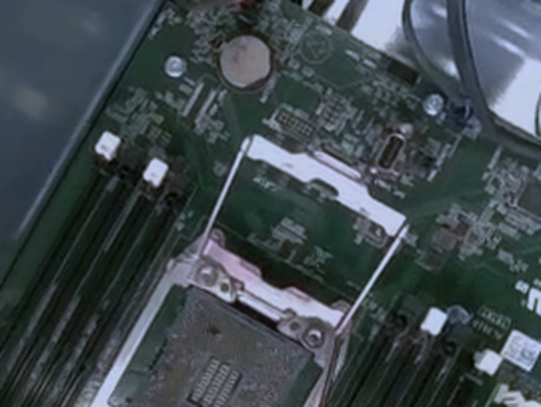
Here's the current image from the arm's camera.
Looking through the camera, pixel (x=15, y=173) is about 26.8 cm away.
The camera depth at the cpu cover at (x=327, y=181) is 30.5 cm.
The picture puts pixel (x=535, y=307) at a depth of 30.1 cm.
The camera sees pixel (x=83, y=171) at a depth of 30.9 cm.
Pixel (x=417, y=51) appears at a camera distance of 31.3 cm.
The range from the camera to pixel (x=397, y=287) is 30.2 cm.
